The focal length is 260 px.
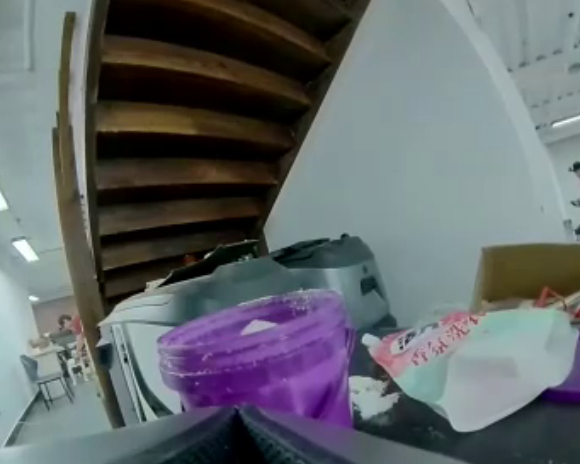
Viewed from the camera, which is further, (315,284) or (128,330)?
(315,284)

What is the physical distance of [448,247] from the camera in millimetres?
1231

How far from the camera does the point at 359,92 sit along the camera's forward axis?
142.3cm

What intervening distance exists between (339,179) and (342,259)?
63.5 cm

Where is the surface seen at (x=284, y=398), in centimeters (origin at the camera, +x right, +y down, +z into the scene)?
(0.0, 10.4, 14.0)

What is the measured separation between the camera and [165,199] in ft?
4.875

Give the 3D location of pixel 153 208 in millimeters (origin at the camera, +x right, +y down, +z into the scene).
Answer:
(-808, -167, 1421)

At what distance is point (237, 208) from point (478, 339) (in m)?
1.753

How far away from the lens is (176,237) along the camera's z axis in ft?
5.511

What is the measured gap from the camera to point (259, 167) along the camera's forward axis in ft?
5.777

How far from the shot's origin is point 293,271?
1.135 m

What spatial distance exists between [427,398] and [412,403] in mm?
62

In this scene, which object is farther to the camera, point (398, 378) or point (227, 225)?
point (227, 225)

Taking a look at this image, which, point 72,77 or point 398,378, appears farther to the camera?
point 72,77

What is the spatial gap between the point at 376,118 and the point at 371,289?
0.915m

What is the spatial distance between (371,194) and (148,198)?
1.270 m

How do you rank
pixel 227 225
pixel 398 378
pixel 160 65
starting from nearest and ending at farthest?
pixel 398 378, pixel 160 65, pixel 227 225

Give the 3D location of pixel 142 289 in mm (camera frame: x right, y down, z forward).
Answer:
(-1011, 374, 1537)

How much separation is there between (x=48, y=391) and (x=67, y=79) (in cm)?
428.7

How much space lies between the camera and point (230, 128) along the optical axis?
137.0 centimetres

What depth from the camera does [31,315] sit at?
2642 millimetres

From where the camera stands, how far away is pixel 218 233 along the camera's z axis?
1927mm

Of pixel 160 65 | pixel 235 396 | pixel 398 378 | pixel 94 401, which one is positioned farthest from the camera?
pixel 94 401
